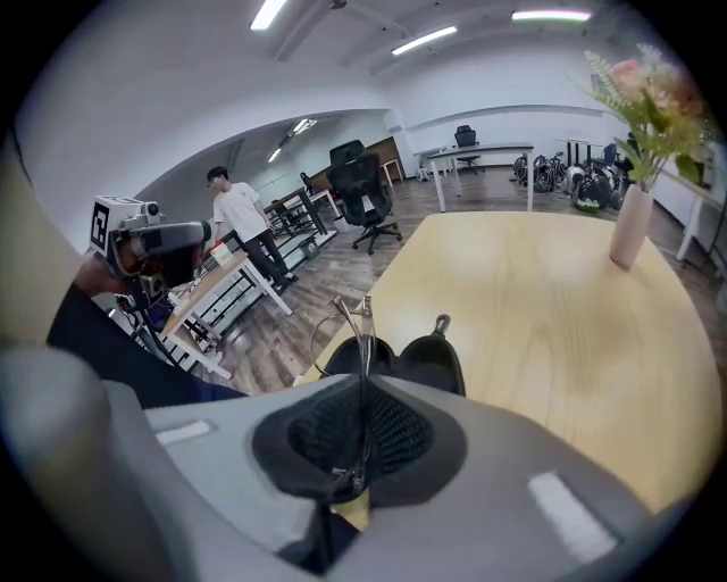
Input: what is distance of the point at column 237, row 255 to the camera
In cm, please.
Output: about 156 centimetres
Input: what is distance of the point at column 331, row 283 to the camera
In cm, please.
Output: about 197 centimetres
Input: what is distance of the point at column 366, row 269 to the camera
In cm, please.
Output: about 191 centimetres
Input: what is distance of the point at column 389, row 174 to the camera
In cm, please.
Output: about 513 centimetres
